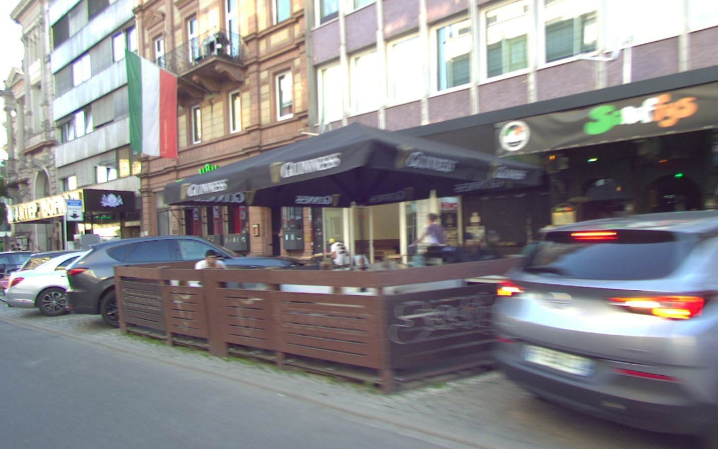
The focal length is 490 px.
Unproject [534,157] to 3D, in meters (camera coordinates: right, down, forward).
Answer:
(3.75, -1.38, 10.43)

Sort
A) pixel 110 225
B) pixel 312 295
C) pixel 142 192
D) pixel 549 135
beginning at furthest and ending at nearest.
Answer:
pixel 110 225 > pixel 142 192 > pixel 549 135 > pixel 312 295

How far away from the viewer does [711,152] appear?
8.39 m

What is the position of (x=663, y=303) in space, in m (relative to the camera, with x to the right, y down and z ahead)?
(1.79, 0.45, 2.79)

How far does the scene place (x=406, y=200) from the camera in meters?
9.31

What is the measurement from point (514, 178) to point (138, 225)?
2261 cm

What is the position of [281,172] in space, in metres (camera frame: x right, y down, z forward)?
(-0.84, -0.55, 5.47)

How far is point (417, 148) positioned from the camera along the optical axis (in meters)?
5.18

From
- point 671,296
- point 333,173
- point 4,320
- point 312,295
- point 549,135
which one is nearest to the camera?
point 671,296

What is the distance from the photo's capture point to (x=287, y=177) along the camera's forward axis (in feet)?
17.6

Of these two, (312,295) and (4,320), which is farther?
(4,320)

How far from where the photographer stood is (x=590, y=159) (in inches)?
400

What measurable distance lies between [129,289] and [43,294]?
4.97m

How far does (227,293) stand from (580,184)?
7.78 metres

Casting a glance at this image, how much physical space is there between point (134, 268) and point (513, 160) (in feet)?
21.9

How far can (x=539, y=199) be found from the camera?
1233 centimetres

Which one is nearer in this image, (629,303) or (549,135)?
(629,303)

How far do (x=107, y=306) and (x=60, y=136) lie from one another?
28.3m

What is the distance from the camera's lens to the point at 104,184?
27.5m

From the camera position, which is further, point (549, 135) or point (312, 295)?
point (549, 135)

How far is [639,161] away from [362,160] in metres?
7.16

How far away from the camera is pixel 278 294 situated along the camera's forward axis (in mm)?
5614

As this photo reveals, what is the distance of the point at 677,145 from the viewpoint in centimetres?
870
